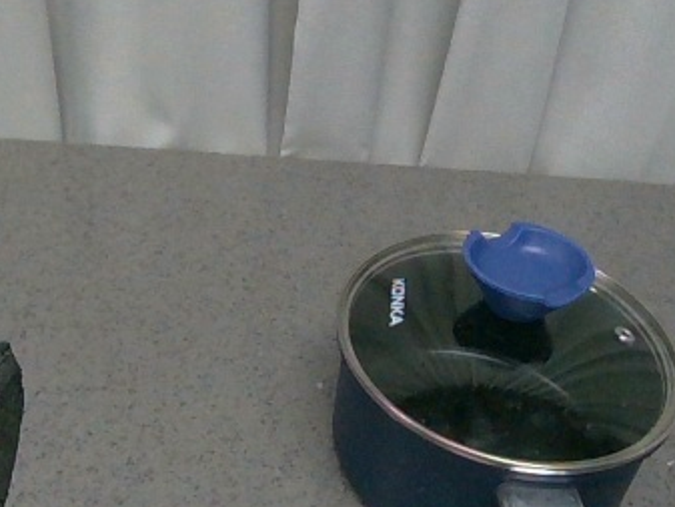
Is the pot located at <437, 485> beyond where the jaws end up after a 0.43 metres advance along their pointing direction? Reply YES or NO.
NO

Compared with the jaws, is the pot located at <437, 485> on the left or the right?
right

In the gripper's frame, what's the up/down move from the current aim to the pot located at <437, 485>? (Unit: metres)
down 0.211 metres

